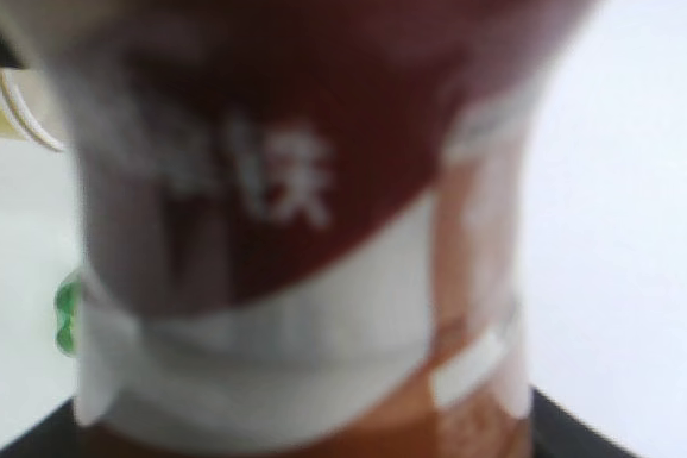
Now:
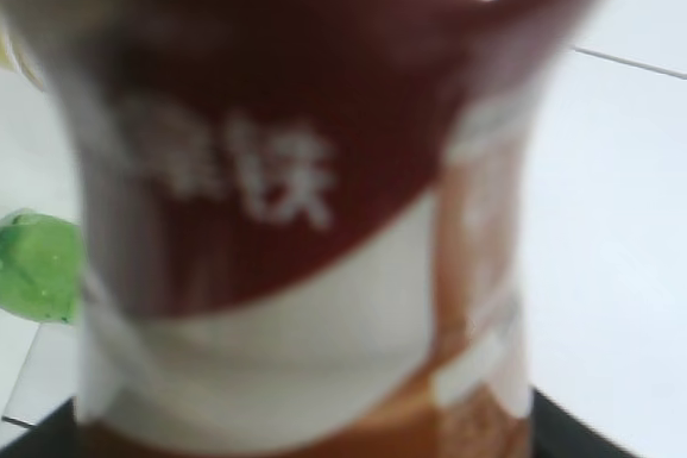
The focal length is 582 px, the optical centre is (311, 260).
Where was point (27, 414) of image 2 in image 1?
hidden
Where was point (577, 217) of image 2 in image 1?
[650, 127]
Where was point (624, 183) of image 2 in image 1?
out of view
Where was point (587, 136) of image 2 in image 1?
[638, 40]
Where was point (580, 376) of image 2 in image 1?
out of view
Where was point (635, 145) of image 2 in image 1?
out of view
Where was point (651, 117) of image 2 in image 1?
out of view
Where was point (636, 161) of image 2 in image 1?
out of view
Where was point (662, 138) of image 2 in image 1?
out of view
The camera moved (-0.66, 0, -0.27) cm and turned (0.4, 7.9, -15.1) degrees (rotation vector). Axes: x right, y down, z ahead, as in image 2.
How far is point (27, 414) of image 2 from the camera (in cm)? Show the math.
In image 1: hidden, so can't triangulate
Estimated depth ~ 37.6 cm
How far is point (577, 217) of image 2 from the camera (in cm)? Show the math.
In image 1: (650, 127)
Lens distortion: small
Without the rotation = (650, 127) rotated by (-0.4, -7.9, 15.1) degrees = (571, 217)
Parallax in x = 571 - 577 = -6 px, too small to triangulate
Estimated depth ~ 43.8 cm
